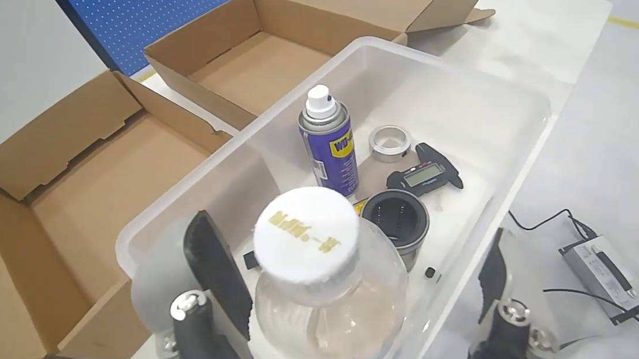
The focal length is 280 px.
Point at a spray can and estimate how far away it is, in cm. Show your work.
Position in the image: (325, 129)
Endpoints: (306, 145), (352, 137)
Apparent span = √((352 - 306)² + (145 - 137)²) = 47 px
Actual span ≈ 4.0 cm
Depth = focal length × actual span / apparent span = 280 × 4.0 / 47 = 23.8 cm
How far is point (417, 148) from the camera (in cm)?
32.1
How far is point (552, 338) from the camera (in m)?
0.080
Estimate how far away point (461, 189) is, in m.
0.298
